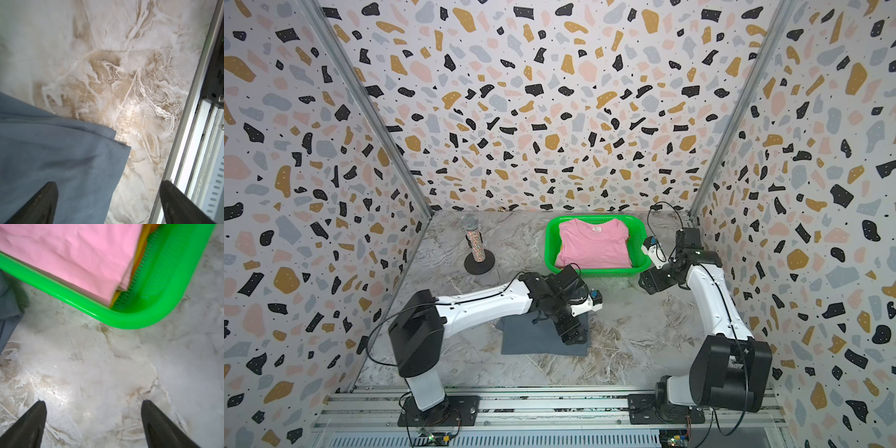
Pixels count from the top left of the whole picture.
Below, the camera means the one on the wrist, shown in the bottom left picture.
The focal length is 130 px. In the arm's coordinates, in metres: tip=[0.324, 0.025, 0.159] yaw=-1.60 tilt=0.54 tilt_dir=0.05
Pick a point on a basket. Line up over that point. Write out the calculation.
Basket: pixel (131, 321)
Spot straight below the gripper: (98, 370)
Error right in the image ≈ 0.039 m
Error up in the image ≈ 0.071 m
Image right, in the arm's axes = (cos(yaw), sin(yaw)) = (cos(-1.60), sin(-1.60)) = (-0.029, -1.000)
Image up, in the arm's axes = (-sin(yaw), cos(yaw)) = (1.000, -0.029)
Move = error right * image right + error up * image up = 0.039 * (-0.029, -1.000) + 0.071 * (1.000, -0.029) = (0.070, -0.041) m
Goal = tip + move = (0.324, 0.025) + (0.070, -0.041) = (0.394, -0.016) m
Distance to move = sqrt(0.070^2 + (-0.041)^2) = 0.081 m
Already lined up (within 0.02 m)? 0.081 >= 0.02, so no
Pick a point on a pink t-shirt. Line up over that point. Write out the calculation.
Pink t-shirt: pixel (63, 253)
Spot straight below the gripper: (98, 370)
Error right in the image ≈ -0.051 m
Error up in the image ≈ 0.167 m
Image right, in the arm's axes = (cos(yaw), sin(yaw)) = (cos(-1.60), sin(-1.60)) = (-0.029, -1.000)
Image up, in the arm's axes = (-sin(yaw), cos(yaw)) = (1.000, -0.029)
Move = error right * image right + error up * image up = -0.051 * (-0.029, -1.000) + 0.167 * (1.000, -0.029) = (0.168, 0.046) m
Goal = tip + move = (0.324, 0.025) + (0.168, 0.046) = (0.492, 0.071) m
Distance to move = sqrt(0.168^2 + 0.046^2) = 0.174 m
Already lined up (within 0.02 m)? 0.174 >= 0.02, so no
